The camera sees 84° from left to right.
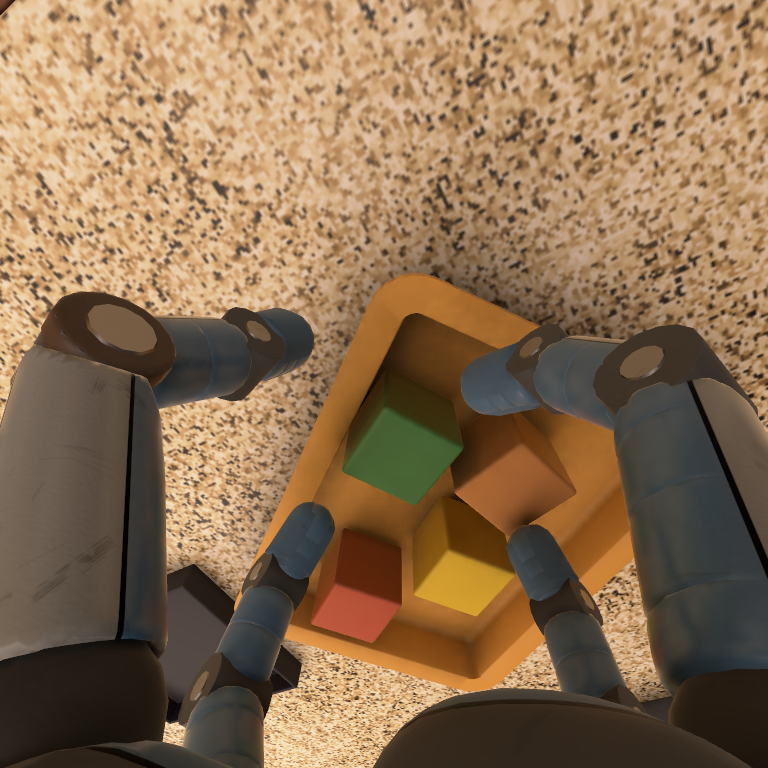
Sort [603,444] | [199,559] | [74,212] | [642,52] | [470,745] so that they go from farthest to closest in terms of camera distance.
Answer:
[199,559]
[603,444]
[74,212]
[642,52]
[470,745]

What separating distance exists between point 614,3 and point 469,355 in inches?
5.36

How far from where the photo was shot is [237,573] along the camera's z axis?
0.289m

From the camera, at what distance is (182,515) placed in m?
0.265

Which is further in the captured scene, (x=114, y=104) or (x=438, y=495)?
(x=438, y=495)

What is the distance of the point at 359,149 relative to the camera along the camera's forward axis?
0.552 ft

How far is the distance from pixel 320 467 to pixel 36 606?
160 millimetres

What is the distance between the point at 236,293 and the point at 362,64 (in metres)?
0.105

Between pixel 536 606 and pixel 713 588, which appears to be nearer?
pixel 713 588

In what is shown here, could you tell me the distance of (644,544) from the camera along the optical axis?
6.2cm

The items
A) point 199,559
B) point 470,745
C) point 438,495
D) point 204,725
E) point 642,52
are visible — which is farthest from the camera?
point 199,559

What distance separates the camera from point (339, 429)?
0.195 metres

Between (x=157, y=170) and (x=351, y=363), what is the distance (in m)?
0.112

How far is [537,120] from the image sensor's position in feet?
0.531

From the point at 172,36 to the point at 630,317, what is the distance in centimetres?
21.7

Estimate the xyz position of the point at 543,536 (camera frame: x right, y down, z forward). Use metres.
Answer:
(0.068, 0.065, 0.182)

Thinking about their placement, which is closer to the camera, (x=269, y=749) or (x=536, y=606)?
(x=536, y=606)

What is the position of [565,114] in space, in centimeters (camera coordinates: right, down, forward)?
(6.9, -10.2, 16.1)

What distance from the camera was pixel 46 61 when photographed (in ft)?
0.519

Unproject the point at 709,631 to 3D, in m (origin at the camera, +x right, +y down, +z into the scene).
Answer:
(0.037, 0.028, 0.048)

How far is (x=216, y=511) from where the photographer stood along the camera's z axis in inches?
10.33

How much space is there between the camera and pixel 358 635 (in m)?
0.244

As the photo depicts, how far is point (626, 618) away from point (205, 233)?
0.356 meters
